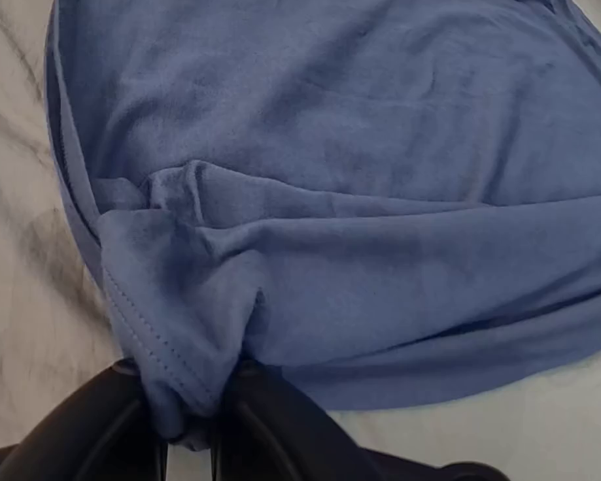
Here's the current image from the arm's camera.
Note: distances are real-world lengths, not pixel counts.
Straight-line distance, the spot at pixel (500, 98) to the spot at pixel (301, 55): 14cm.
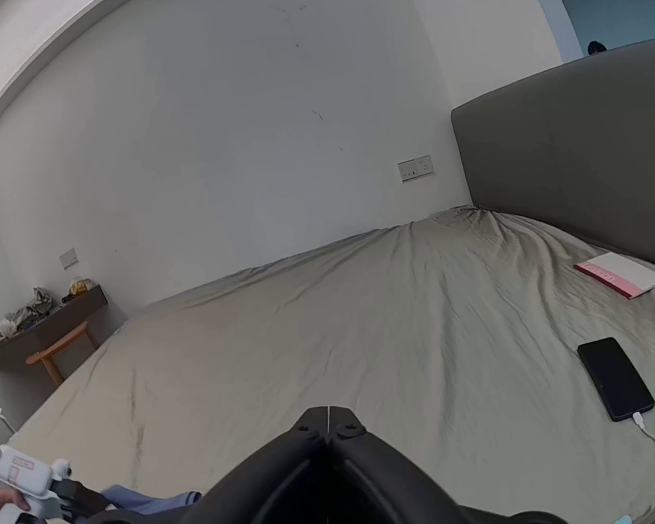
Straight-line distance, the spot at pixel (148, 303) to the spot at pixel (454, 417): 181cm.
